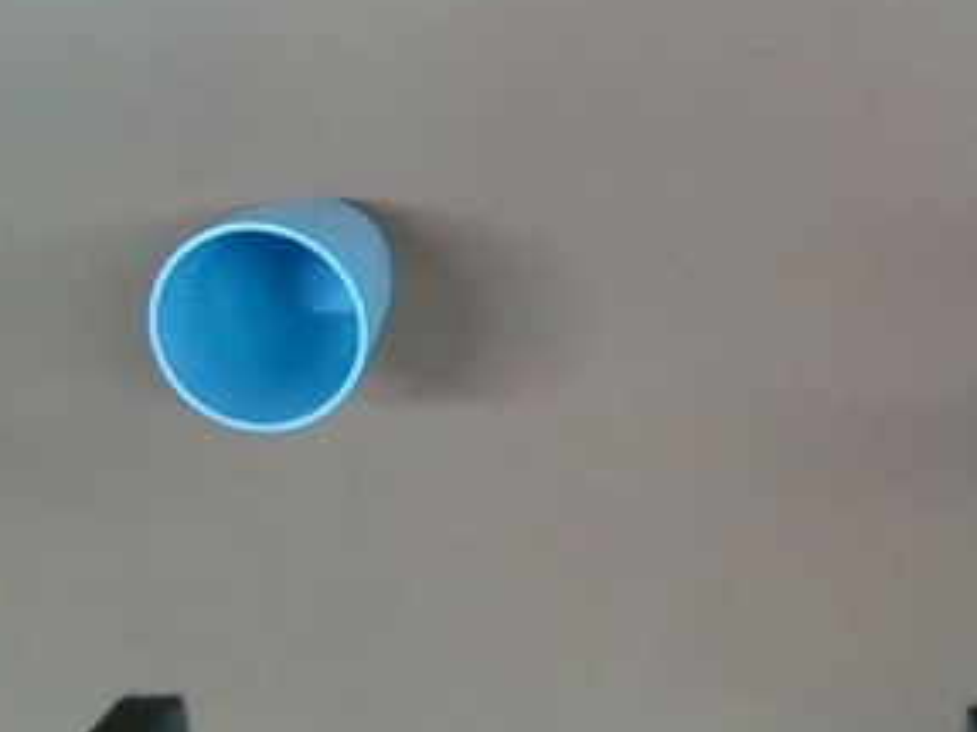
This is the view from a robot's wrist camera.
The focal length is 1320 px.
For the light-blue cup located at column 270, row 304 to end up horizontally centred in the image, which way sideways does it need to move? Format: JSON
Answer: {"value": "right"}
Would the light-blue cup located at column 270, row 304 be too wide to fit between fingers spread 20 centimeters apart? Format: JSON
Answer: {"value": false}
